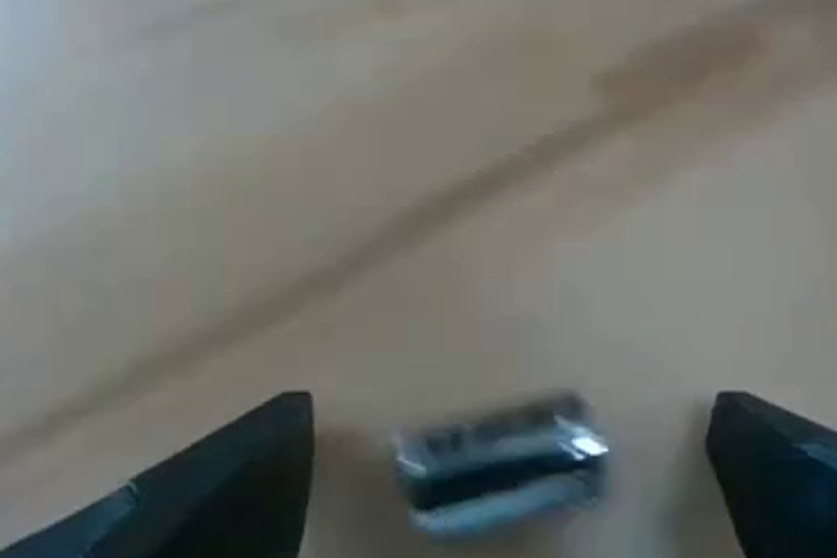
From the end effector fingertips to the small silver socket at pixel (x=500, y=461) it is 1 centimeter.
